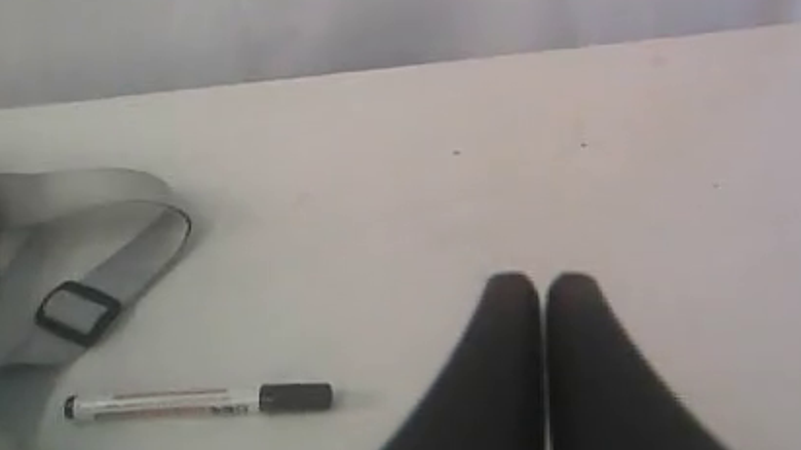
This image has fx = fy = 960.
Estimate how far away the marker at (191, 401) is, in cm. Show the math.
Real size ≈ 14.6 cm
Edges: (63, 407), (331, 396)
Size in the image = √((331 − 63)² + (407 − 396)²) = 268 px
Distance from the camera = focal length × real size / size in the image = 960 × 14.6 / 268 = 52.3 cm
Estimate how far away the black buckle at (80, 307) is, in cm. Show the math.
Real size ≈ 3.4 cm
Edges: (64, 339), (91, 287)
Size in the image = √((91 − 64)² + (339 − 287)²) = 59 px
Distance from the camera = focal length × real size / size in the image = 960 × 3.4 / 59 = 55.3 cm
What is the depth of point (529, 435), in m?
0.093
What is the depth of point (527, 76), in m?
0.725
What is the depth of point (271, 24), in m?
0.759
